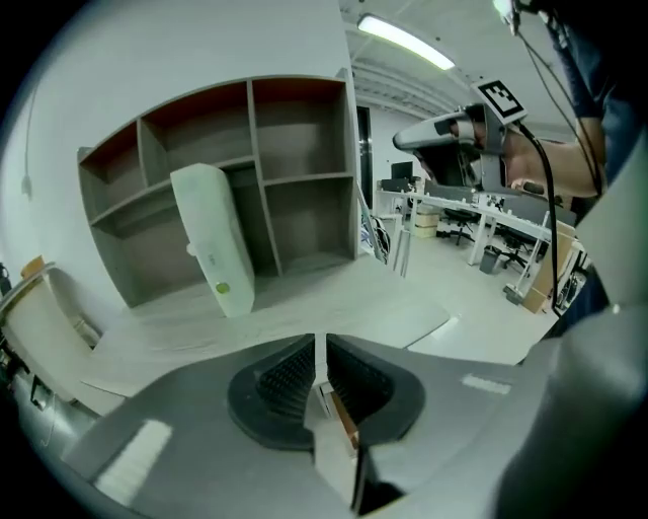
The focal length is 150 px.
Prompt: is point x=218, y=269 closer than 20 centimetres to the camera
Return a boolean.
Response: False

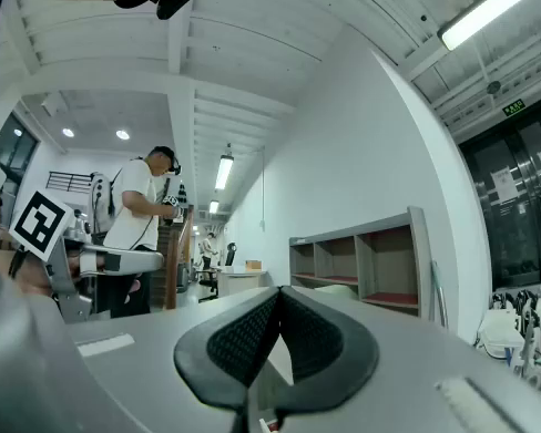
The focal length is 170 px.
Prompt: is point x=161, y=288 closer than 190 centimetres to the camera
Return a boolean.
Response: False

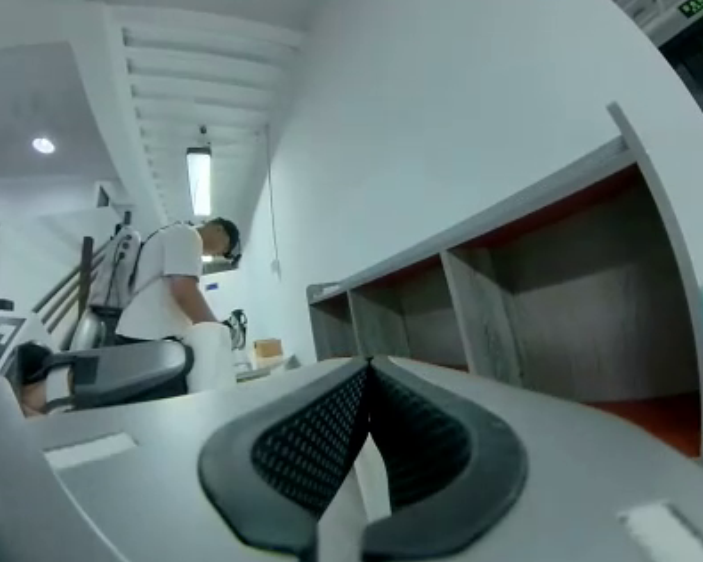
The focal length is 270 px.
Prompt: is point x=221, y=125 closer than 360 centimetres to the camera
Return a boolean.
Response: True

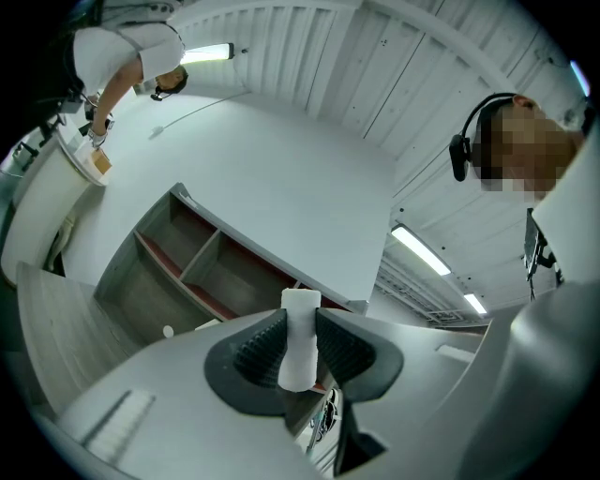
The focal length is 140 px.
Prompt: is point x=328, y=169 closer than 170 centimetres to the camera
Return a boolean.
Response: True

